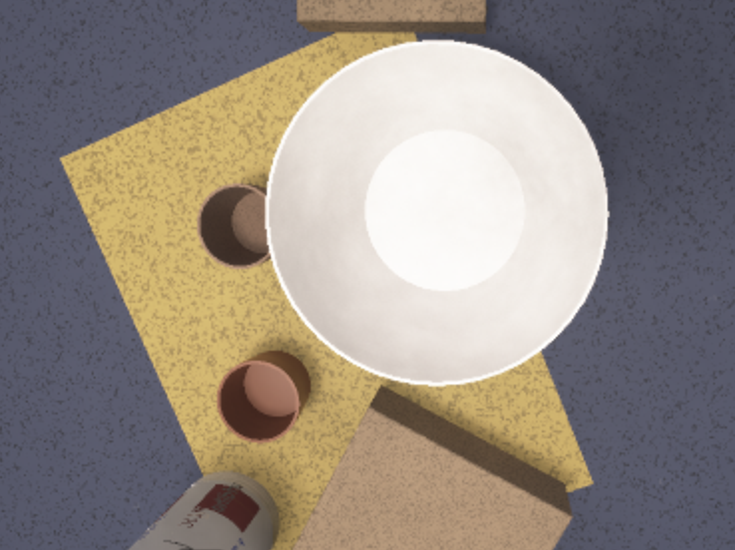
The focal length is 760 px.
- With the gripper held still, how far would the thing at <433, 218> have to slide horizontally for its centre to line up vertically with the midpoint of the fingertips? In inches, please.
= 2
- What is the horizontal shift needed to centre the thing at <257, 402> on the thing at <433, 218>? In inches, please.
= 6
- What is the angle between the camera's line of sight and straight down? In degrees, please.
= 12
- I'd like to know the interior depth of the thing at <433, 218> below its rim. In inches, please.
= 3
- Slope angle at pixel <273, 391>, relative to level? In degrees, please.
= 0
